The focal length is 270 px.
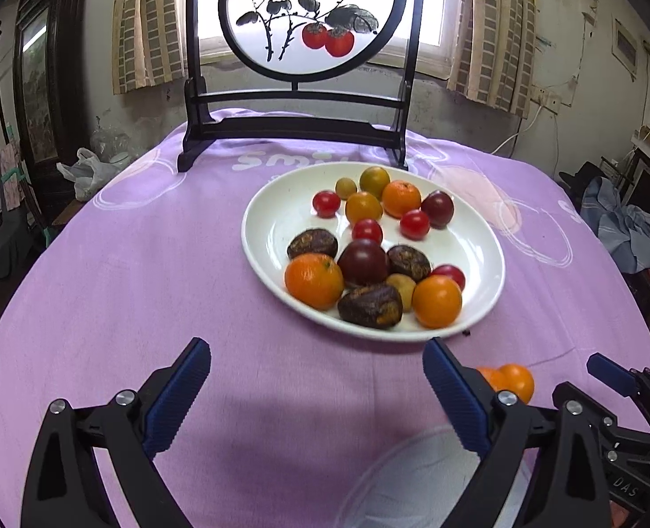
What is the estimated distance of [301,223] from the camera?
0.921 feet

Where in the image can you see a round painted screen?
[311, 23]

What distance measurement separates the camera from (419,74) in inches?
30.79

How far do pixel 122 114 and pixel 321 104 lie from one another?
3.133 ft

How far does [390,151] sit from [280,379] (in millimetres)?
386

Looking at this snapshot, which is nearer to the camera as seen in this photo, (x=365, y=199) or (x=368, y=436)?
(x=368, y=436)

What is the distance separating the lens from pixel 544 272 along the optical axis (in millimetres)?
260

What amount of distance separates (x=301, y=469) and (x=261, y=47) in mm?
506

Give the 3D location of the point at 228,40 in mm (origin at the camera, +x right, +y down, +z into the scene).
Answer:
(-156, -373, 321)

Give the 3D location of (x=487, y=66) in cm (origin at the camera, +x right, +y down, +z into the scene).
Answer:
(50.2, -60.2, 55.8)

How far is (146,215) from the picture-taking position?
0.276m

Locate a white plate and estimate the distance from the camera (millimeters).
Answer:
[271,223], 267 millimeters

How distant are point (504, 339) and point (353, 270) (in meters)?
0.154

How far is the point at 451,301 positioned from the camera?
0.173 meters

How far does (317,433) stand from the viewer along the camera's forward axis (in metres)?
0.147

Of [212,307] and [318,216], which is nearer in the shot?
[212,307]

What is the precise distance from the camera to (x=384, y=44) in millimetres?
262

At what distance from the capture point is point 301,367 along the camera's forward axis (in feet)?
0.585
